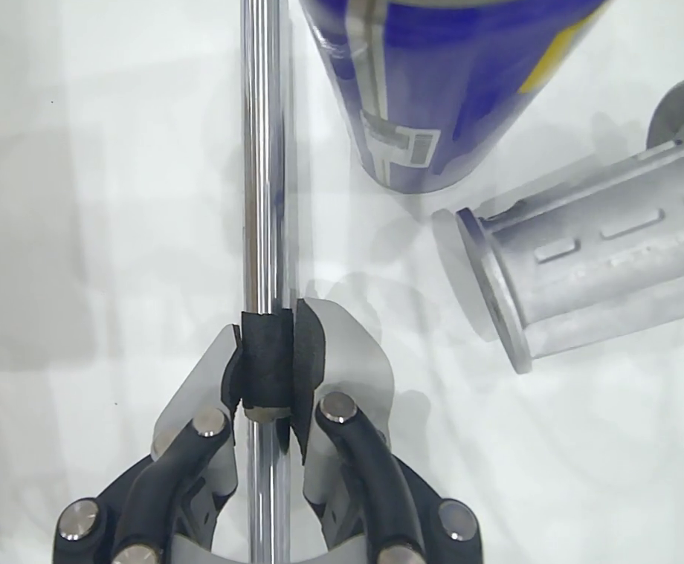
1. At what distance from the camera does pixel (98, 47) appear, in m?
0.141 meters
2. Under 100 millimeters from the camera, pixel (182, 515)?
yes
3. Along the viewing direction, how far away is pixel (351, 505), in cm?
7.3 centimeters
